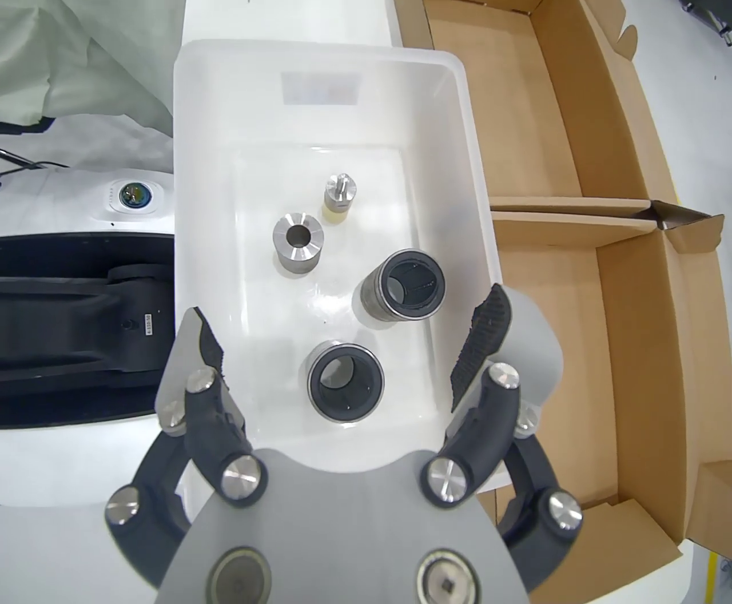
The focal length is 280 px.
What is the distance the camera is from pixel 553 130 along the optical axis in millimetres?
321

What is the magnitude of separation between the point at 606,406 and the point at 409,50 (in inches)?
15.71

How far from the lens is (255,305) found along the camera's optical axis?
245mm

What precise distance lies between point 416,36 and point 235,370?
363 mm

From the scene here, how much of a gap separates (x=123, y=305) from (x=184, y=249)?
50.2 cm

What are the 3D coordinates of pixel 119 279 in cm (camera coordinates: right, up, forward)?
(-46.9, 2.5, 52.4)

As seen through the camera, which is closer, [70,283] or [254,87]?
[254,87]

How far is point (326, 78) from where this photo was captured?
19.8 centimetres

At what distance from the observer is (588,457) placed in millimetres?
276

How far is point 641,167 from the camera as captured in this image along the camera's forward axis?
255mm

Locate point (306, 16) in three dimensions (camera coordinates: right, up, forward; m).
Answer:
(-0.057, 0.311, 0.291)

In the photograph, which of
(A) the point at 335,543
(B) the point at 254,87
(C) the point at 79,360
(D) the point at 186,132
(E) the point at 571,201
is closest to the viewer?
(A) the point at 335,543

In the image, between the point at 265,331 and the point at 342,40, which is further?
the point at 342,40

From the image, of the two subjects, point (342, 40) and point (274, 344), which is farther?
point (342, 40)

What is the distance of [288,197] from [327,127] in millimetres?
73

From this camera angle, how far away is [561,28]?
0.306m

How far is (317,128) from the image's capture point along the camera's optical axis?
0.249 metres

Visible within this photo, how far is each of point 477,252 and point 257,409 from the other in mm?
217

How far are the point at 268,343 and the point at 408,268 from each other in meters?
0.137

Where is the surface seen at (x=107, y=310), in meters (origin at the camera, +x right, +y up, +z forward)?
(-0.467, -0.035, 0.496)

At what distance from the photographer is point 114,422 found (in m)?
0.415

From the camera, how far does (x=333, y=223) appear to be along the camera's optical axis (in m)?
0.264

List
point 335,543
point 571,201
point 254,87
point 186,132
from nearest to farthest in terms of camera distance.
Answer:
point 335,543, point 186,132, point 254,87, point 571,201
